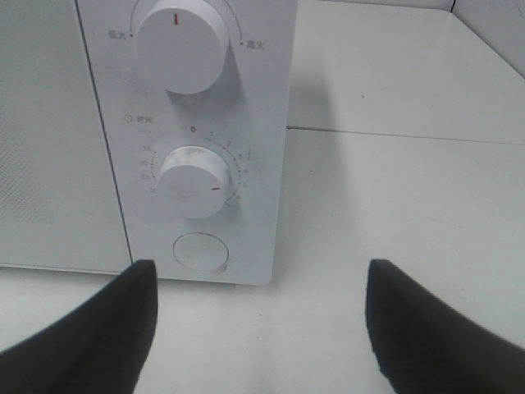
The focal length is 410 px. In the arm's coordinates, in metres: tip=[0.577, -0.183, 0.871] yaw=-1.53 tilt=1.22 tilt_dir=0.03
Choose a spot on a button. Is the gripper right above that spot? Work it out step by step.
Button: at (201, 252)
Spot straight below the gripper: below the image
Offset right in the image: about -0.033 m
Offset up in the image: about 0.096 m
Image right, in the arm's axes = (cos(yaw), sin(yaw)) = (cos(-1.53), sin(-1.53)) = (0.041, -0.999)
Image up, in the arm's axes = (-sin(yaw), cos(yaw)) = (0.999, 0.041)
Move = offset right * image right + offset up * image up = -0.033 * (0.041, -0.999) + 0.096 * (0.999, 0.041) = (0.095, 0.037) m
New position = tip + move = (0.577, -0.183) + (0.095, 0.037) = (0.672, -0.146) m
Length of the move = sqrt(0.095^2 + 0.037^2) = 0.102 m
Lined up (within 0.02 m)? 0.102 >= 0.02, so no
